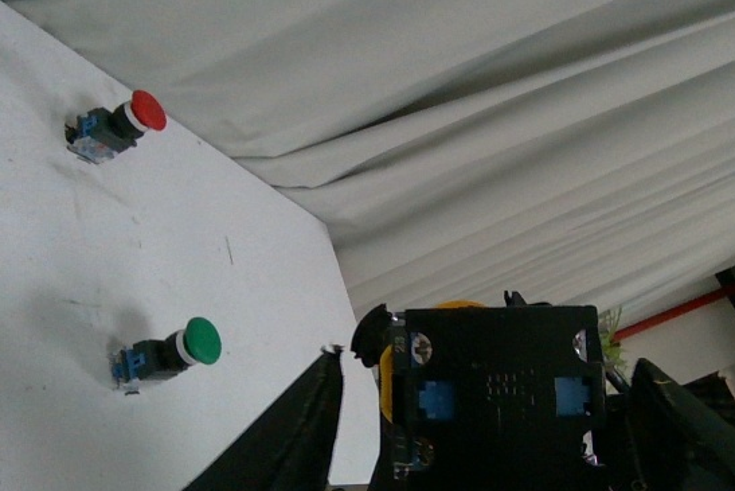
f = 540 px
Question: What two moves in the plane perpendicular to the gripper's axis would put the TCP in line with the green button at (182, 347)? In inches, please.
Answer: Left by 7.6 inches, down by 7.8 inches

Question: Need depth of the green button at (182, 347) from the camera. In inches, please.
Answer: 15.6 inches

